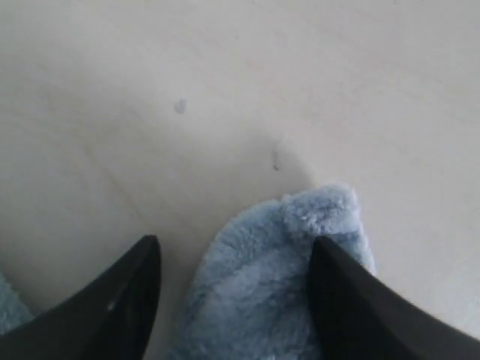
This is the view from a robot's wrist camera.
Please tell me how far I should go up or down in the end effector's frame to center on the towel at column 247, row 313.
0.3 in down in the wrist view.

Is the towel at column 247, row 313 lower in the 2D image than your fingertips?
Yes.

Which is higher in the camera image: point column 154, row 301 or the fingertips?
In the camera image, the fingertips appear higher than point column 154, row 301.

